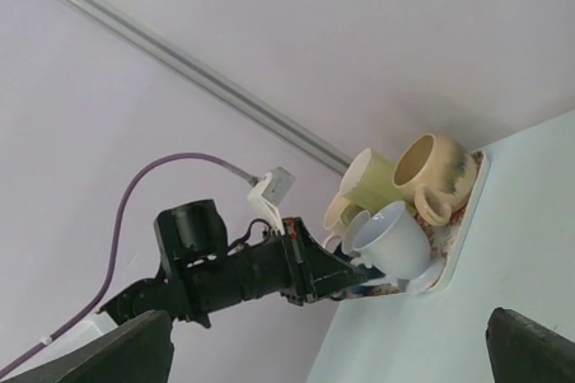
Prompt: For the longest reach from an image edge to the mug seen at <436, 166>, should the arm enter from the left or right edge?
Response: Left.

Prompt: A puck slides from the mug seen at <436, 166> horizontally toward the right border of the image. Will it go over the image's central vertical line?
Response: No.

